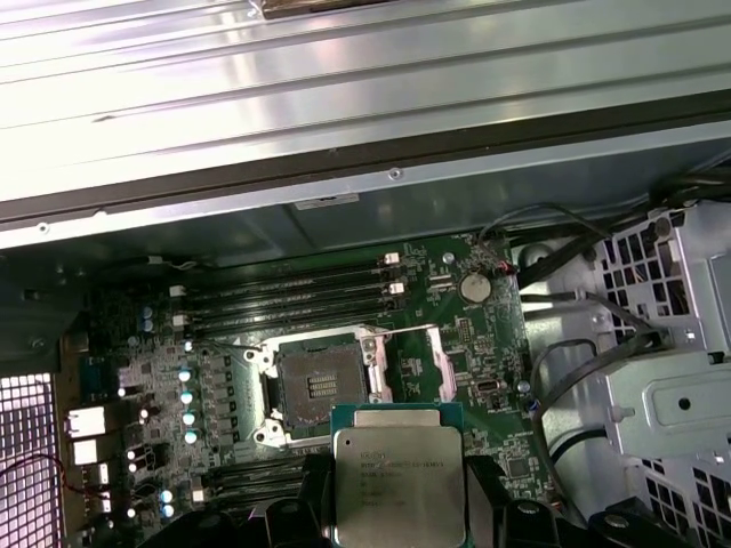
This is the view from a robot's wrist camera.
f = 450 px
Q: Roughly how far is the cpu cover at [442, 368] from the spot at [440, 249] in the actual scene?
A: 8.2 centimetres
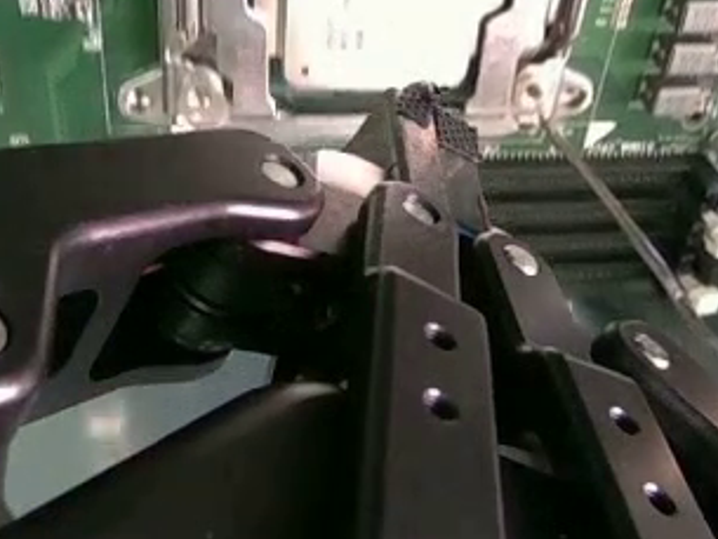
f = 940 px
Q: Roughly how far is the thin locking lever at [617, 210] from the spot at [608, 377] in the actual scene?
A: 12.5 centimetres
